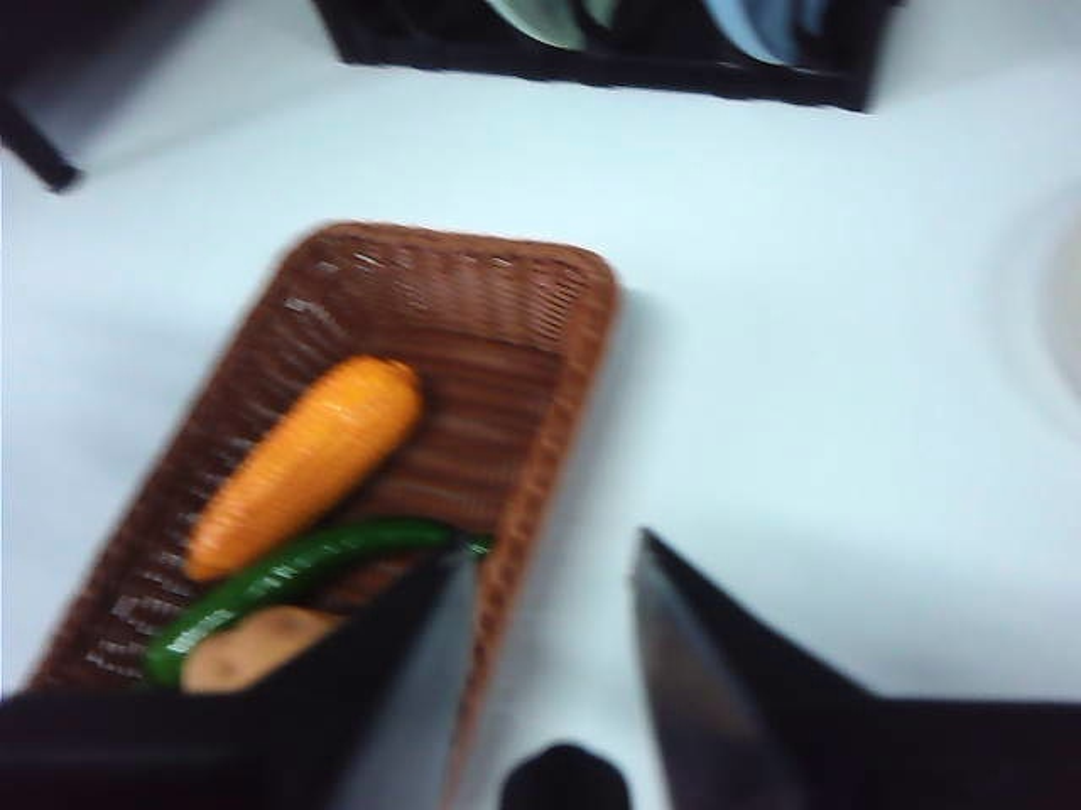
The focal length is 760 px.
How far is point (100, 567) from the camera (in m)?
0.35
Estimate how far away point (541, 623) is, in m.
0.36
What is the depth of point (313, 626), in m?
0.32
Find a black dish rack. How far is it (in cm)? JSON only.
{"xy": [662, 43], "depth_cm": 52.6}
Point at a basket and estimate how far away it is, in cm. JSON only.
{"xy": [500, 321], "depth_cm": 42.4}
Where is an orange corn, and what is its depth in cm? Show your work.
Location: (358, 412)
Edge pixels: (188, 572), (407, 366)
Size in the image = √((407 − 188)² + (572 − 366)²) = 301 px
Actual size ≈ 14.2 cm
Depth = focal length × actual size ÷ size in the image = 760 × 14.2 ÷ 301 = 35.9 cm
